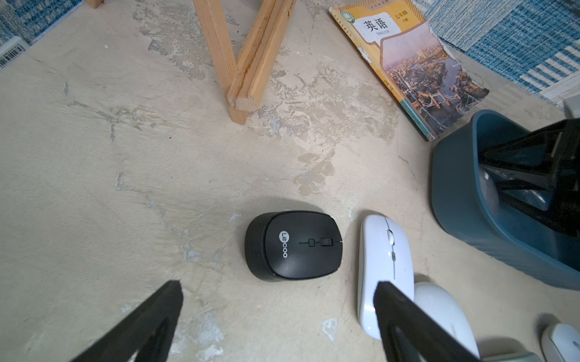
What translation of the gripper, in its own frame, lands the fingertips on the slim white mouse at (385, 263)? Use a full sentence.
Go 4.0 in to the right, 2.9 in down and 3.1 in forward.
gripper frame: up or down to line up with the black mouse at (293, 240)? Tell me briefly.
Move down.
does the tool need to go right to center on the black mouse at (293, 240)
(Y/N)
Y
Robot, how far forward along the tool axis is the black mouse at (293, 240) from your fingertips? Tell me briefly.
Approximately 2.8 in.
